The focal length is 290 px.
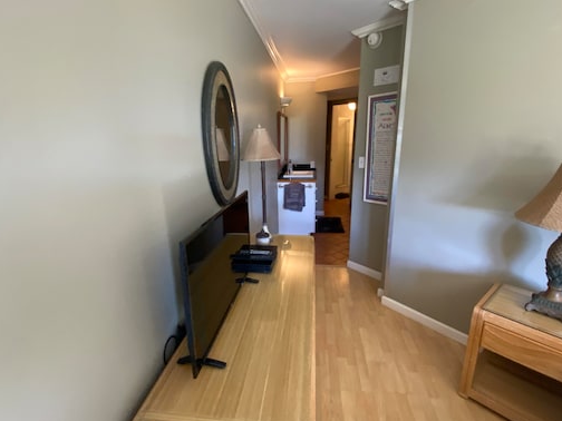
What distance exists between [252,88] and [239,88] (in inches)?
17.7

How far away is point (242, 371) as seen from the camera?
0.97 metres

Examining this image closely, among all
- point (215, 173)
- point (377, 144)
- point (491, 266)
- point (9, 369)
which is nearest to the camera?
point (9, 369)

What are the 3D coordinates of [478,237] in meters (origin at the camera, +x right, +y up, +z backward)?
(1.30, -0.18, -1.91)

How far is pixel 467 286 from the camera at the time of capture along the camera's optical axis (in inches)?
79.1

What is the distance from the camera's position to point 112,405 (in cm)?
81

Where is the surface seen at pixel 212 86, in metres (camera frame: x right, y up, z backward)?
(-0.33, 0.59, -1.38)

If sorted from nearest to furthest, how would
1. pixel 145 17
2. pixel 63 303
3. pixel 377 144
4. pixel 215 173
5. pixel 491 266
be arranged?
pixel 63 303, pixel 145 17, pixel 215 173, pixel 491 266, pixel 377 144

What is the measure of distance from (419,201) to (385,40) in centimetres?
147

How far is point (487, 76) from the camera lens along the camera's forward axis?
176 cm

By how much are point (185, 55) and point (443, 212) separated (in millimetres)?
1887

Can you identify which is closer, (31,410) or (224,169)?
(31,410)

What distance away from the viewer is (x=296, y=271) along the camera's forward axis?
5.47 ft

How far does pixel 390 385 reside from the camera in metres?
1.72

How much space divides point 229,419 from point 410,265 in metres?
1.91

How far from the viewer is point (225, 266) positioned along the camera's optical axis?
1.25 m

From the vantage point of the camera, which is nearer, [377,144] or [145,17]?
[145,17]

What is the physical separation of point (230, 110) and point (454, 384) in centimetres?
210

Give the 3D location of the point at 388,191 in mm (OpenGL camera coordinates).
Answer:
(1000, 181, -2702)

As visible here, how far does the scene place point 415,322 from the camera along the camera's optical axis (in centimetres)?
231

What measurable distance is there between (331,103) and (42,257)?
504 centimetres

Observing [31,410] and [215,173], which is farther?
[215,173]

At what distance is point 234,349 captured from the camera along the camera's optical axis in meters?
1.08
